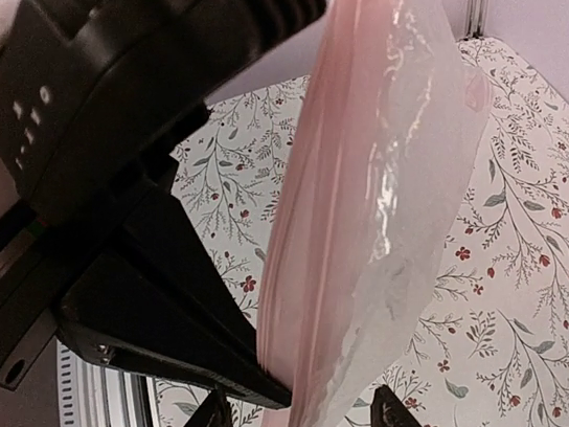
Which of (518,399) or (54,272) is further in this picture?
(518,399)

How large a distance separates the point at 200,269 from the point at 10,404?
0.54 metres

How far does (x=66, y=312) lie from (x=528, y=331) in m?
0.40

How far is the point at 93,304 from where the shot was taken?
0.08 metres

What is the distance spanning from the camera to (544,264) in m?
0.33

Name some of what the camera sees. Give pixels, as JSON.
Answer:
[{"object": "bag", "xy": [396, 160]}]

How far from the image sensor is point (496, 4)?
1.737ft

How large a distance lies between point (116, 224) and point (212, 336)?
0.04 metres

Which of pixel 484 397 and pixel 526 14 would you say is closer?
pixel 484 397

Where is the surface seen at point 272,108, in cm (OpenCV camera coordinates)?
(-2.0, -17.1, 56.2)

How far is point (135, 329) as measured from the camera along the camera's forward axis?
0.264ft

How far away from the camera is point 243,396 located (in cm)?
10.8

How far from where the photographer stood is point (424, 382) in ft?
1.00

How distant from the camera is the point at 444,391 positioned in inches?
11.60

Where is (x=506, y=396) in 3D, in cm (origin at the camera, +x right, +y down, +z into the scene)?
(22.1, 18.2, 27.4)

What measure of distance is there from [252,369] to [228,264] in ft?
1.08

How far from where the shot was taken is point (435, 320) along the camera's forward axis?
1.101 ft

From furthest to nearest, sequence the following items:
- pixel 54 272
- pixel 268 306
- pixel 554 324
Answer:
1. pixel 554 324
2. pixel 268 306
3. pixel 54 272
